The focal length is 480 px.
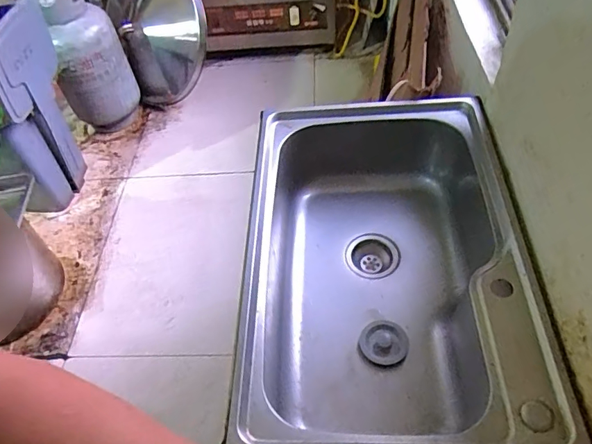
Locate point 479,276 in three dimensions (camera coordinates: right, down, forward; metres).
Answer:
(0.282, 0.084, 0.738)

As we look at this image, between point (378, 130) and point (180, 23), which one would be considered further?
point (180, 23)

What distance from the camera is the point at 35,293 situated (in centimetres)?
161.6

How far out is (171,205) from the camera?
1.889 meters

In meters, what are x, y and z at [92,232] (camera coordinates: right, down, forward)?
(-0.797, 0.042, 1.849)

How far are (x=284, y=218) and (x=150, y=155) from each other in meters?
1.307

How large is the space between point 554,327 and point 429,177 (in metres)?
0.442

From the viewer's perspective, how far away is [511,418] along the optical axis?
0.608m

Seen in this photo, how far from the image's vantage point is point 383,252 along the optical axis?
1024mm

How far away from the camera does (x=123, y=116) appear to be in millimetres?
2143

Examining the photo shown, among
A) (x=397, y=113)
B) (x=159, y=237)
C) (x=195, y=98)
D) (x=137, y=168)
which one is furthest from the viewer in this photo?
(x=195, y=98)

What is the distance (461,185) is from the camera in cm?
101.0

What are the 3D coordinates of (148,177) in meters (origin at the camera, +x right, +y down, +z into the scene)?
(-0.624, -0.190, 2.002)

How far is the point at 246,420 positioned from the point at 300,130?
598 millimetres

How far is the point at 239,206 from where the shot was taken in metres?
1.829

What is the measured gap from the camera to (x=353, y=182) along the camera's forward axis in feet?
3.514

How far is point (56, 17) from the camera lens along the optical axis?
5.813 feet

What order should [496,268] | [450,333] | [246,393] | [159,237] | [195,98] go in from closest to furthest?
[246,393] → [496,268] → [450,333] → [159,237] → [195,98]

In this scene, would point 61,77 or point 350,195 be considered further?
point 61,77

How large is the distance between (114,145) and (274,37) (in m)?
0.943

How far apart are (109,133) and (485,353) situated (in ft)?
6.345

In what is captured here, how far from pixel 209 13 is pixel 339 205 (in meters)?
1.600

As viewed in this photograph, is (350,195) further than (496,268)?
Yes
